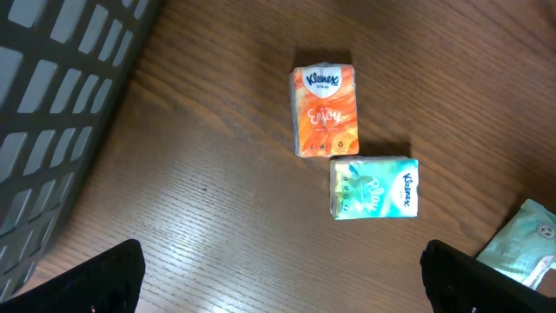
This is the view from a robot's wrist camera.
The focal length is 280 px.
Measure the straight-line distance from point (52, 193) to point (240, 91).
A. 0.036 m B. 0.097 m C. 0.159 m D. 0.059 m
C. 0.159 m
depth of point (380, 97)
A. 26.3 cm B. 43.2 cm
A. 26.3 cm
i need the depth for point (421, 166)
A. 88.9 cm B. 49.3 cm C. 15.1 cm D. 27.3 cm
D. 27.3 cm
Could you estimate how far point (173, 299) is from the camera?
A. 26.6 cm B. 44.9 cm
A. 26.6 cm
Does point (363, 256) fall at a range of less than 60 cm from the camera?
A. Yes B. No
A. Yes
